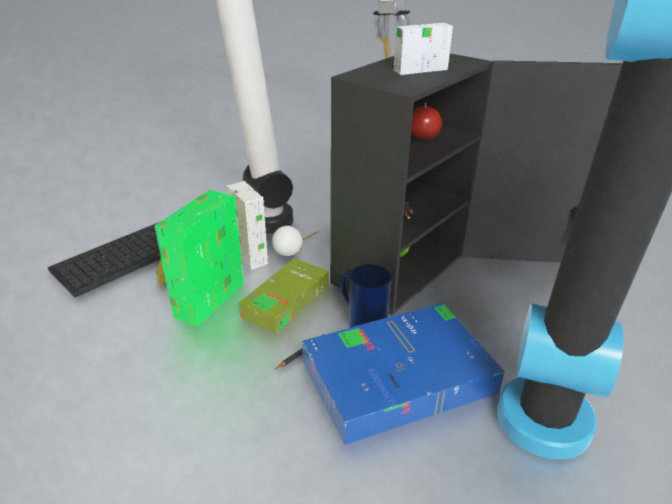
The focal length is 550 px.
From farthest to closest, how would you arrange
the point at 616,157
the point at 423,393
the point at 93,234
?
the point at 93,234 > the point at 423,393 > the point at 616,157

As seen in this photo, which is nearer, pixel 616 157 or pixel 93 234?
pixel 616 157

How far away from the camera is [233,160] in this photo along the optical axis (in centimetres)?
166.8

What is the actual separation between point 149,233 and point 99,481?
64.2 cm

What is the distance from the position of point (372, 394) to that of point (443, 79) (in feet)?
1.704

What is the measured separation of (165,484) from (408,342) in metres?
0.433

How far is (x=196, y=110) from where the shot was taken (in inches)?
80.31

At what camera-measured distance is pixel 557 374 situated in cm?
74.0

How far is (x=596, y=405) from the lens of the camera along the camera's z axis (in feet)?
2.926

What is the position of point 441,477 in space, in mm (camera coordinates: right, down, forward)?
(148, 316, 779)

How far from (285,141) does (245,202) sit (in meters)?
0.741

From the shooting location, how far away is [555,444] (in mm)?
788

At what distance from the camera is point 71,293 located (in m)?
1.106

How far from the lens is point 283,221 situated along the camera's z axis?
4.297ft

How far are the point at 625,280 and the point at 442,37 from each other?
1.660 feet

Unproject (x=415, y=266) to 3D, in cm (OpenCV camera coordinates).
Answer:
(17.1, 3.1, 119.3)

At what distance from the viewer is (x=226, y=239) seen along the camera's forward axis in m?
1.047

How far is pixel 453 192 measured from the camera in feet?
3.844

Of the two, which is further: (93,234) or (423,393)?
(93,234)

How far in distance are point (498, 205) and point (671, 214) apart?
56.3 centimetres

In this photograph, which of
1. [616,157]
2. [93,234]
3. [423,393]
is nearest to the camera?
[616,157]

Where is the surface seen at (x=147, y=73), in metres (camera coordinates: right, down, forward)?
(-0.844, -0.799, 2.444)
